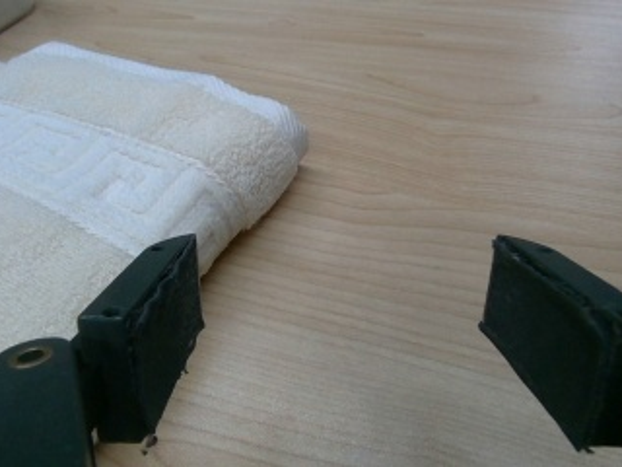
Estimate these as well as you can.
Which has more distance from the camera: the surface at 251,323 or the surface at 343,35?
The surface at 343,35.
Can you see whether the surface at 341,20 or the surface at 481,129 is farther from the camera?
The surface at 341,20, I'd say.
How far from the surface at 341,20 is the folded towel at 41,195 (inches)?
Straight line: 10 inches.
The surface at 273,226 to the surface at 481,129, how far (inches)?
I'd say 5 inches.
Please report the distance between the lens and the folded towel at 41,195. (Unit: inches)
Estimated at 6 inches.
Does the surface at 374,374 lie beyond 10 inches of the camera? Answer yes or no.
No
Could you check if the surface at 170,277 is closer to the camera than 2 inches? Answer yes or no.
No
